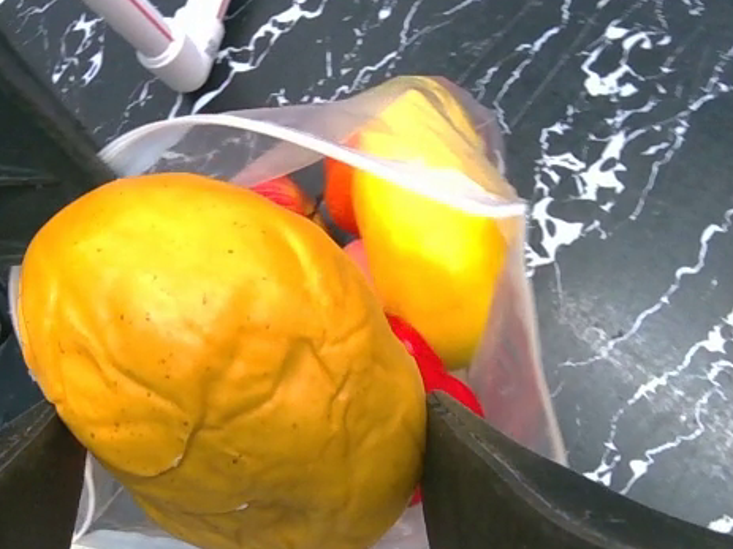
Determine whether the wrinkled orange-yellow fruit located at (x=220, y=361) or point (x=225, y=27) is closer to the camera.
wrinkled orange-yellow fruit located at (x=220, y=361)

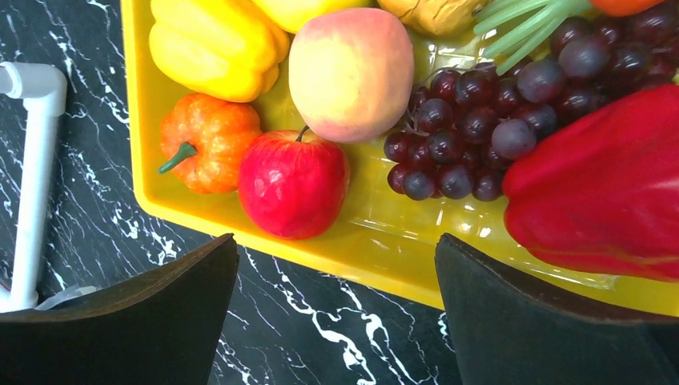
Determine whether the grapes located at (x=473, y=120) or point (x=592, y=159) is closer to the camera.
point (x=592, y=159)

